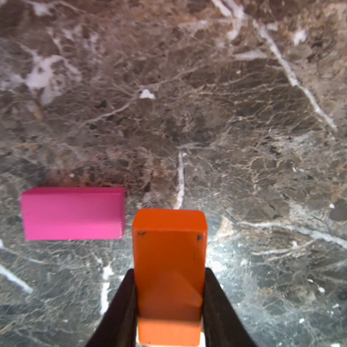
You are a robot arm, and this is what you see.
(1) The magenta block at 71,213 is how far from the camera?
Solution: About 11.9 cm
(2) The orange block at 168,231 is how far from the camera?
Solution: About 7.4 cm
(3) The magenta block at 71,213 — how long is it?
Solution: About 6.2 cm
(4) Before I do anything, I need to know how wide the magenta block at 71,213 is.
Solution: About 3.1 cm
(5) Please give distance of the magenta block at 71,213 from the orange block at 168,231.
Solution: About 7.4 cm
